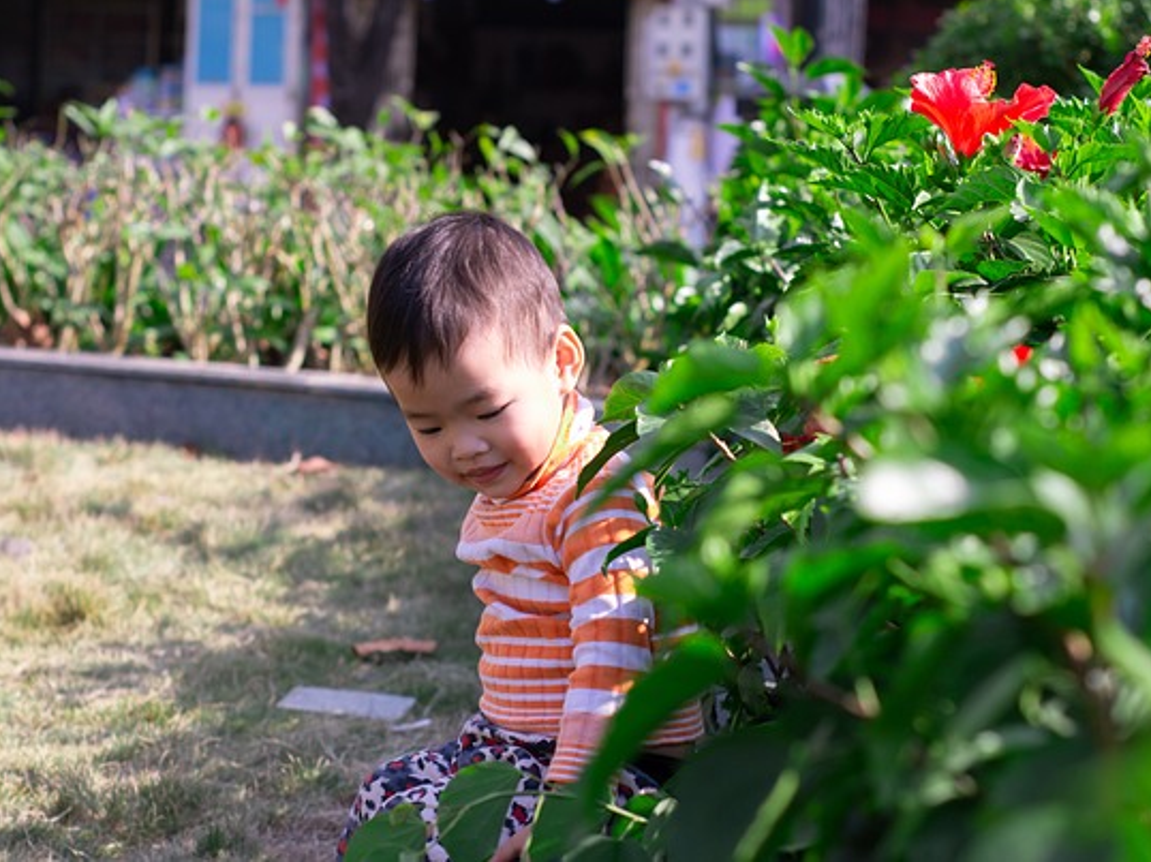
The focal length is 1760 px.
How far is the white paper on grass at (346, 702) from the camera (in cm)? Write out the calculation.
Opposite edges: (283, 696), (410, 709)
Physical span: about 22.6 cm
Span in pixels = sqrt((410 - 283)^2 + (709 - 696)^2) = 128 px
Distance = focal length * physical span / span in pixels = 1760 * 22.6 / 128 = 310.8 cm
